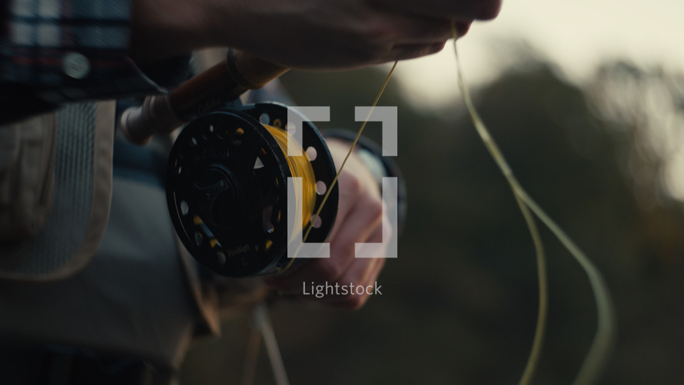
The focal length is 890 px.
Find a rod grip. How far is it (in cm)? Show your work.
Pixel: (198, 96)
Endpoints: (123, 131), (287, 68)
Size in the image = √((287 − 123)² + (131 − 68)²) = 176 px
Real size ≈ 10.5 cm
Distance = focal length × real size / size in the image = 890 × 10.5 / 176 = 53.1 cm
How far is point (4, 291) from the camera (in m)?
0.61
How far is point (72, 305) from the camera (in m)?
0.65
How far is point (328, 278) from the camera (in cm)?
61.1
